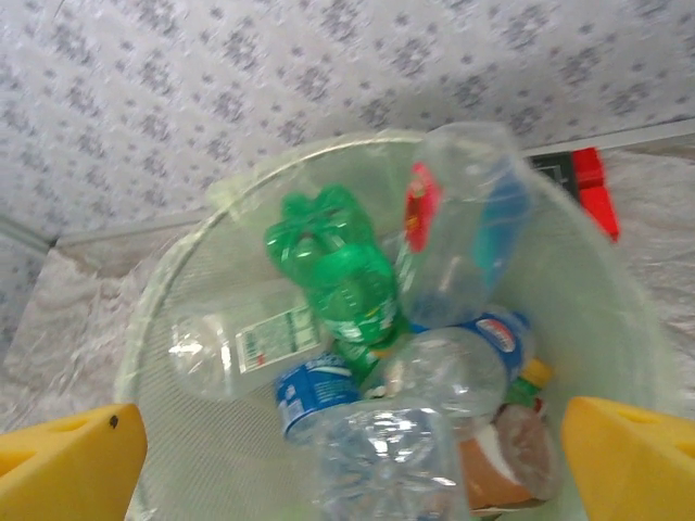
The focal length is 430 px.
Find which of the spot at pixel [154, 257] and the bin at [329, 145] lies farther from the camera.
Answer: The spot at pixel [154, 257]
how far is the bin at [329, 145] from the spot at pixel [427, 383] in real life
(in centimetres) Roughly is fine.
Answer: 16 centimetres
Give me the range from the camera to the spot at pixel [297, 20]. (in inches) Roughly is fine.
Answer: 17 inches
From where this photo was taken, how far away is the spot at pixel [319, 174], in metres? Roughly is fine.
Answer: 0.28 metres
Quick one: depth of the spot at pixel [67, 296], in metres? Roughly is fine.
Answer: 0.73 metres
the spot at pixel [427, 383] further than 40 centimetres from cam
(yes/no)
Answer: No
